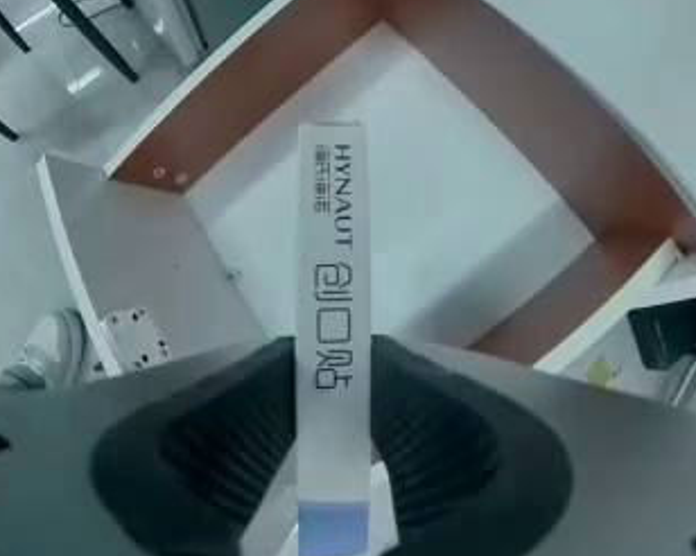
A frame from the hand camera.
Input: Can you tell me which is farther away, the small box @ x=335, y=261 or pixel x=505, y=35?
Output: pixel x=505, y=35
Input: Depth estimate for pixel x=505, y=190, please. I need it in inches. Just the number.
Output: 10.2
